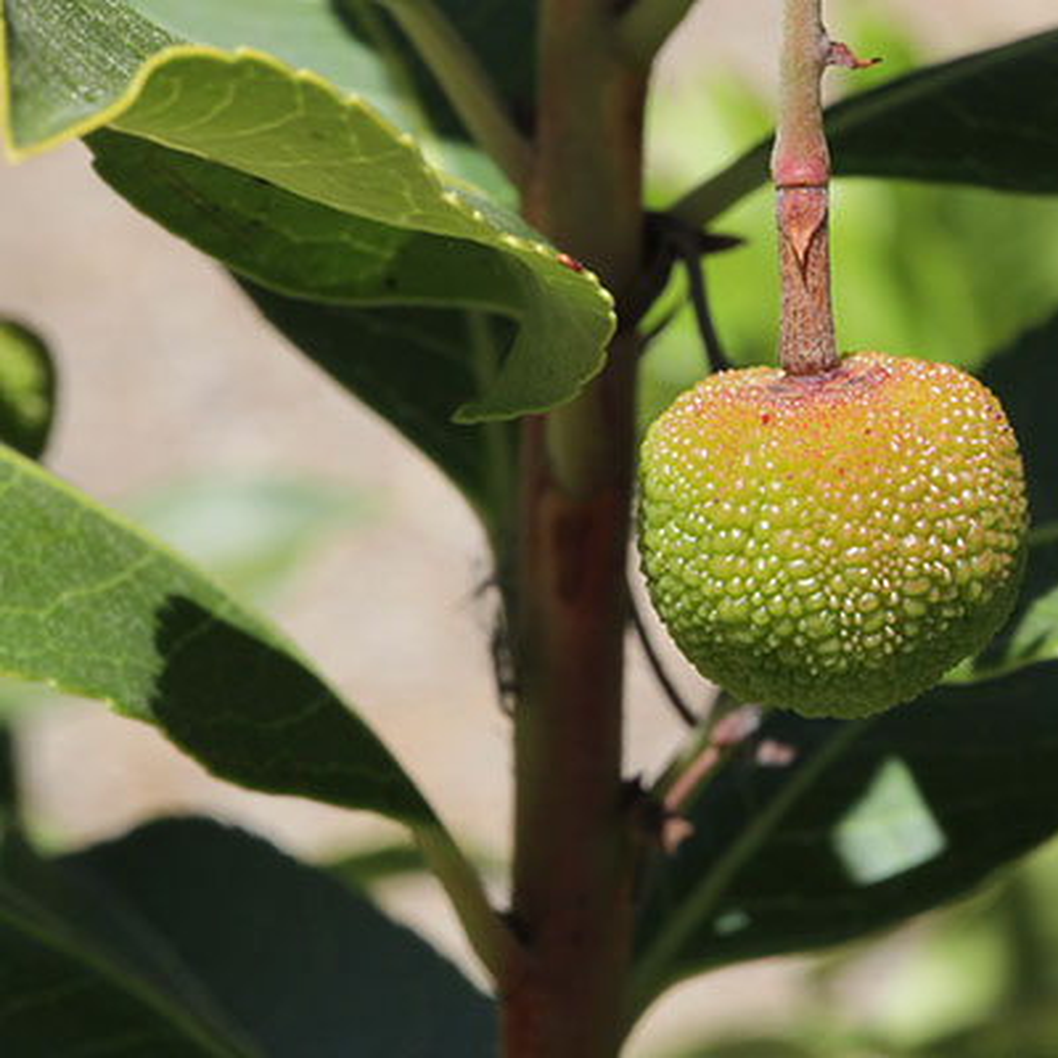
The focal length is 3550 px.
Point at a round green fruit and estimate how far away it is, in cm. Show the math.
Position in the image: (831, 530)
Endpoints: (641, 559), (1024, 501)
Size in the image = √((1024 - 641)² + (559 - 501)²) = 387 px
Real size ≈ 1.7 cm
Distance from the camera = focal length · real size / size in the image = 3550 · 1.7 / 387 = 15.6 cm
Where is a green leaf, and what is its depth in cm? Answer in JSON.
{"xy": [1014, 723], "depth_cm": 20.8}
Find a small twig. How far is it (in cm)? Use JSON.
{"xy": [659, 667], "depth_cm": 18.7}
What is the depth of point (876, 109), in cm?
19.4
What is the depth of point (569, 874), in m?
0.188
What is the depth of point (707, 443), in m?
0.159
